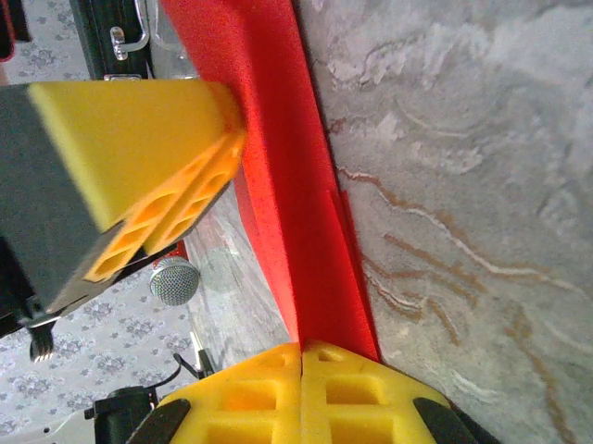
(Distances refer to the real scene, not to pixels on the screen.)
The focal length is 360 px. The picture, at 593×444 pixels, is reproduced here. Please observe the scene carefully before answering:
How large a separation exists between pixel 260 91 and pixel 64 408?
0.800 metres

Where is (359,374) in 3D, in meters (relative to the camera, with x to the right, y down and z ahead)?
(0.012, 0.030, 0.072)

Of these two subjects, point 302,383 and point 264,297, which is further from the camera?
point 264,297

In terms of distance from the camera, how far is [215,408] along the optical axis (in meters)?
0.064

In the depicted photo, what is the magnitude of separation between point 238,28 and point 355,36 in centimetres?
3.0

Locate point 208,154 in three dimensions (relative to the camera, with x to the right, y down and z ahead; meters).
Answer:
(-0.022, -0.017, 0.091)

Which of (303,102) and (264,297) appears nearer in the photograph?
(303,102)

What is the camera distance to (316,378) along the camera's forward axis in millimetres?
70

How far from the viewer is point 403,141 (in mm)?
61

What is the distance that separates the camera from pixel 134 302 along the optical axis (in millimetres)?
708

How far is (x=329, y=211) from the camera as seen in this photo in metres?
0.083

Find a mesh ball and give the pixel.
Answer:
[174,280]

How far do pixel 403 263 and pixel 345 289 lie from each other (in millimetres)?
20

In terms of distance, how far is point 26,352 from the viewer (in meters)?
0.620

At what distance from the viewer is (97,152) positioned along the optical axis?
79mm

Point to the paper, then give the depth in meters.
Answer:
(287, 185), 0.085 meters

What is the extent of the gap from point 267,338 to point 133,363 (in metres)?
0.664

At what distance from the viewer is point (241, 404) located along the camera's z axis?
0.072 metres

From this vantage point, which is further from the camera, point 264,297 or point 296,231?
point 264,297
